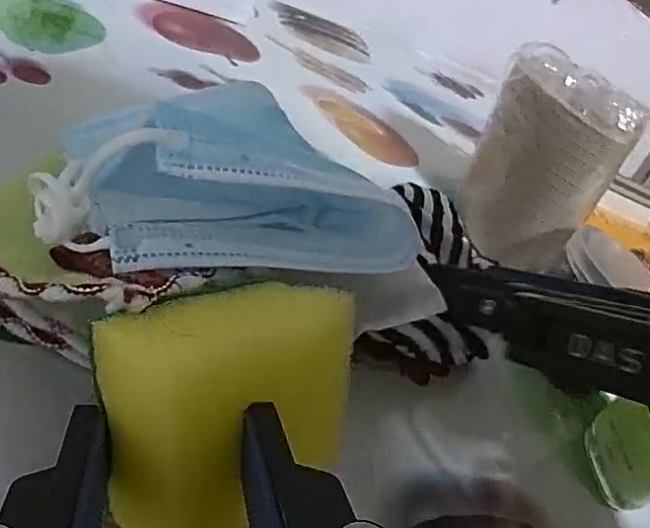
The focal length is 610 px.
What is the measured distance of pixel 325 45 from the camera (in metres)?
0.523

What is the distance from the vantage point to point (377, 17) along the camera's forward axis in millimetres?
618

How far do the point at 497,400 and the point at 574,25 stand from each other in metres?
0.578

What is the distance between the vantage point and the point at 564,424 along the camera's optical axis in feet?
0.906

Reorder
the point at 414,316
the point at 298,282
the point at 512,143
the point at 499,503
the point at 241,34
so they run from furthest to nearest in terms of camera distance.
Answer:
the point at 241,34, the point at 512,143, the point at 499,503, the point at 414,316, the point at 298,282

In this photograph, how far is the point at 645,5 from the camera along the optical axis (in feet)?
2.158

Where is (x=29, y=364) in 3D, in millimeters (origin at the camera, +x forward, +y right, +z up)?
(162, -86, -30)

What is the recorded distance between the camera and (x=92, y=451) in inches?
3.80

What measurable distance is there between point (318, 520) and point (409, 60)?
0.585 meters

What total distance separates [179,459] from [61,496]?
0.026m

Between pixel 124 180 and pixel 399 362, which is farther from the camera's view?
pixel 399 362

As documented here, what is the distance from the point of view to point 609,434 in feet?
0.841

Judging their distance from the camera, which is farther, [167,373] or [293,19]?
[293,19]

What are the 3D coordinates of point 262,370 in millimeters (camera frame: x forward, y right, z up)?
(118, -12, -21)

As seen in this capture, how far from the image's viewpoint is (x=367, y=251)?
16.3 cm

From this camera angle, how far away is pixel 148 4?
0.422 meters

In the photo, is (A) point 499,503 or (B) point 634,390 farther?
(A) point 499,503

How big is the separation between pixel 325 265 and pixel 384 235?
0.023 meters

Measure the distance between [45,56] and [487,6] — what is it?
1.675 ft

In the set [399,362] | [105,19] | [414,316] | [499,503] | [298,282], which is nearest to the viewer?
[298,282]

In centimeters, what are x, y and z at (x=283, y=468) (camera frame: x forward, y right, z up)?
(9.6, -0.6, -3.3)

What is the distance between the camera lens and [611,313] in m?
0.145
